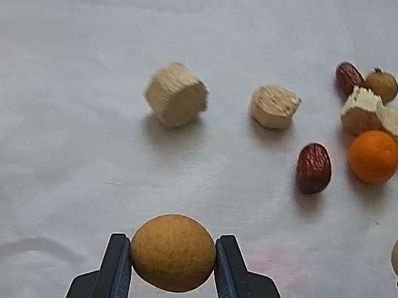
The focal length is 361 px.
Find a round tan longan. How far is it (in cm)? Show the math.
Location: (173, 260)
Edges: (130, 253), (215, 253)
Span in the image = 215 − 130 = 85 px
Real span ≈ 2.7 cm
Depth = focal length × real span / span in the image = 361 × 2.7 / 85 = 11.5 cm
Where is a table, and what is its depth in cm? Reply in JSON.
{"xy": [35, 25], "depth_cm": 22.8}
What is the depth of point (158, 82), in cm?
18.1
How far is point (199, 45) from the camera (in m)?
0.231
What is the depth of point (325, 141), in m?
0.205
